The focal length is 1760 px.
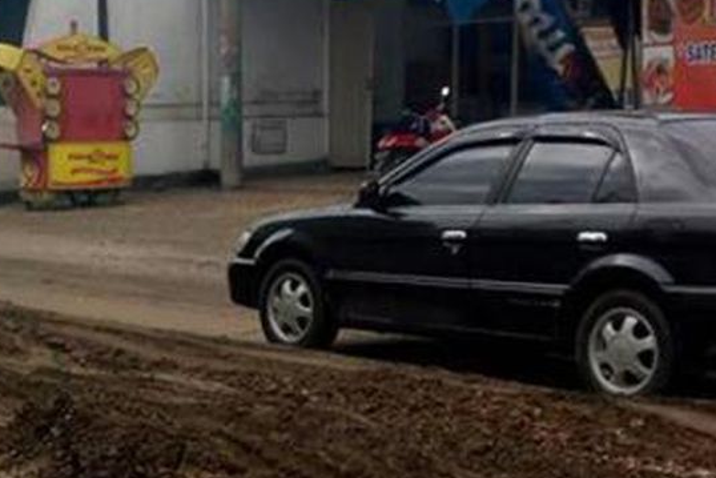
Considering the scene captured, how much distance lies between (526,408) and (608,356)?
2.53ft

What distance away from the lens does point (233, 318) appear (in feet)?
43.2

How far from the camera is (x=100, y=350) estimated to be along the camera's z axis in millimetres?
10748

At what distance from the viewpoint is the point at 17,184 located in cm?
2708

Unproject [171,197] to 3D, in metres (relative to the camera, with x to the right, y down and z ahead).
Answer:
(-2.82, -0.62, 26.63)

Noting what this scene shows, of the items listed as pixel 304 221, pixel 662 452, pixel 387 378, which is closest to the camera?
pixel 662 452

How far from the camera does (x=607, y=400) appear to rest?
8.77 metres

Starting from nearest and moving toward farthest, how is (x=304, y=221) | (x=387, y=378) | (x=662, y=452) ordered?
(x=662, y=452) → (x=387, y=378) → (x=304, y=221)

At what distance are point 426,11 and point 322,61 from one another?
2.08 metres

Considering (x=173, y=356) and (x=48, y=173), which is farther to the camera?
(x=48, y=173)

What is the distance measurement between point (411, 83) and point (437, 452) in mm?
21826

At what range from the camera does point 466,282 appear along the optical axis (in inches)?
393

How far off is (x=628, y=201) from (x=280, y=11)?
20460mm

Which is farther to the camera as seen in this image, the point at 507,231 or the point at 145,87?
the point at 145,87

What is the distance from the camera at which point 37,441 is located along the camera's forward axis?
788 cm

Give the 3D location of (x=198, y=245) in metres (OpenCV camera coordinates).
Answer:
(-1.77, 0.07, 19.63)

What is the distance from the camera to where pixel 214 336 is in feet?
39.5

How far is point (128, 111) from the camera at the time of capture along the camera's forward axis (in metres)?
26.1

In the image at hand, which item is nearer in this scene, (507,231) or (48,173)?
(507,231)

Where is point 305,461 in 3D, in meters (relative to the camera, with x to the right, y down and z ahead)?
(-0.22, 0.92, 7.31)

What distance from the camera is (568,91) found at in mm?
18722

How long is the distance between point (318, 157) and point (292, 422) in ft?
71.3

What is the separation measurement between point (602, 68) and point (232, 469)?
47.5ft
